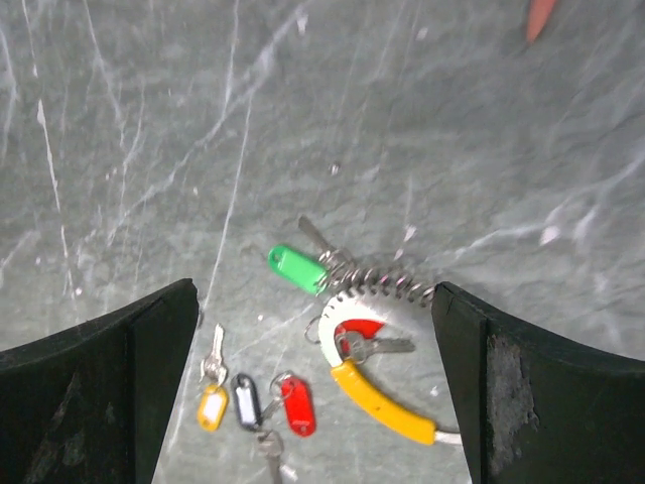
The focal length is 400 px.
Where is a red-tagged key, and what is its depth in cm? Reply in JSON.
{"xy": [298, 403], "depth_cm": 29.9}
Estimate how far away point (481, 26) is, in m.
0.213
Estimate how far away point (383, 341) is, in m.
0.267
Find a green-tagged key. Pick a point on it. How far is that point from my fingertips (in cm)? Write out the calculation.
Where the fingertips would meet: pixel (321, 284), depth ≈ 14.9 cm
Green-tagged key: pixel (303, 271), depth ≈ 27.6 cm
Ahead = object depth - fingertip depth = 27.6 - 14.9 = 12.7 cm
Right of the fingertips ≈ -1.5 cm
Down from the fingertips ≈ 0.6 cm
Distance = √(ahead² + right² + down²) = √(12.7² + (-1.5)² + 0.6²) = 12.8 cm
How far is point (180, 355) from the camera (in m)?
0.133
